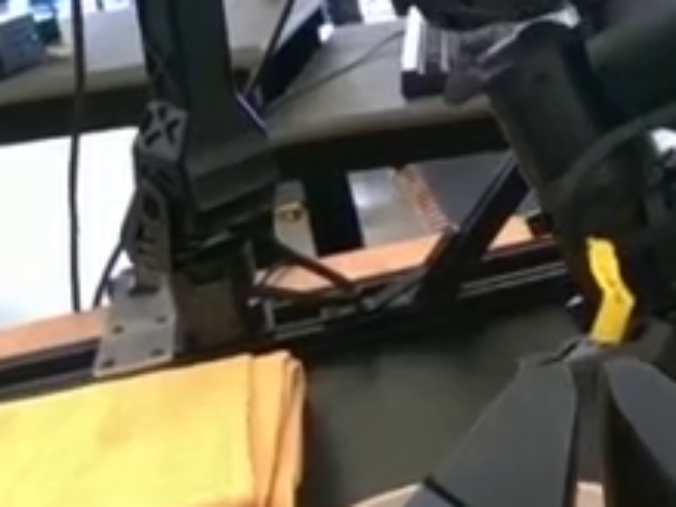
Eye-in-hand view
The distance from the camera to the point at [307, 279] is 29.4 inches.
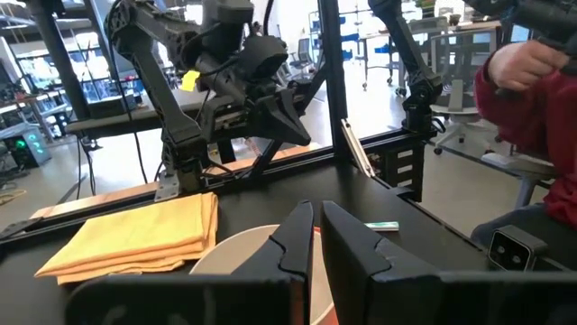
The distance from the camera to the point at [460, 244] is 15.6 inches.
